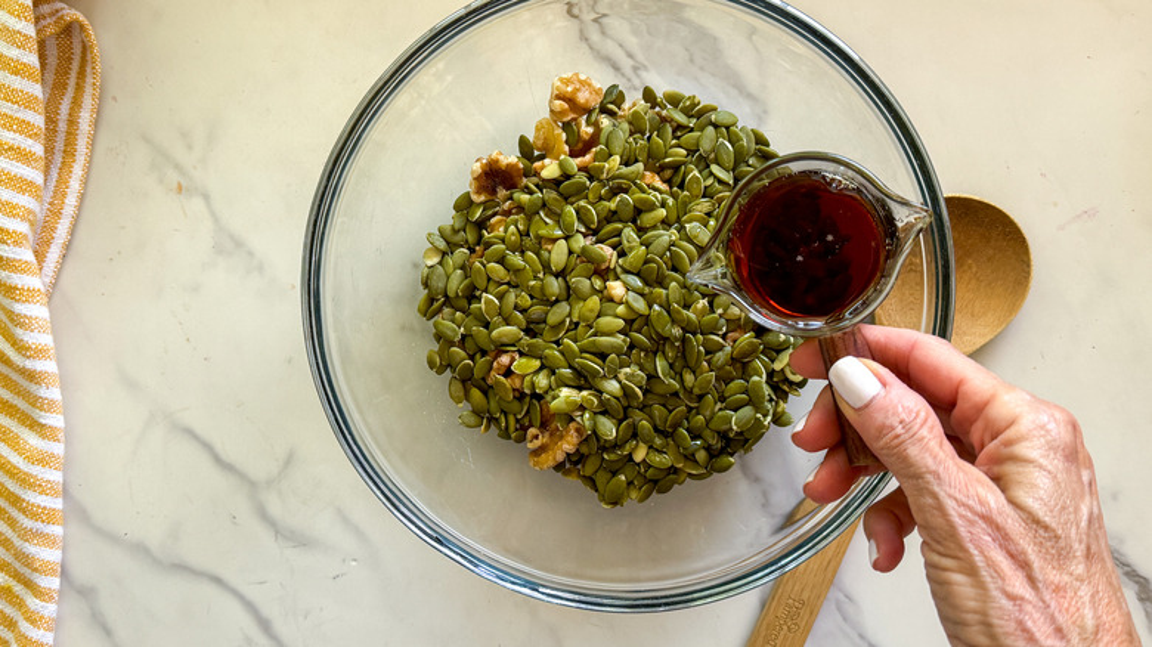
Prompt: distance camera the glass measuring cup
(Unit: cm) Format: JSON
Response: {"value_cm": 37}

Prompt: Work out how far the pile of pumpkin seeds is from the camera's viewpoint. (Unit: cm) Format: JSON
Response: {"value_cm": 40}

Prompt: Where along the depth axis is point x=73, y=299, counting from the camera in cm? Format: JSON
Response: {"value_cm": 46}

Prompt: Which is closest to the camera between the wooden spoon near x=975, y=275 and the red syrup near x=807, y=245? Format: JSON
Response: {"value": "red syrup"}

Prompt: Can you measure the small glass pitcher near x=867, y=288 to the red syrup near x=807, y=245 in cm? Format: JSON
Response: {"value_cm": 2}

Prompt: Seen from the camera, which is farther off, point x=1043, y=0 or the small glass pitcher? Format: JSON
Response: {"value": "point x=1043, y=0"}

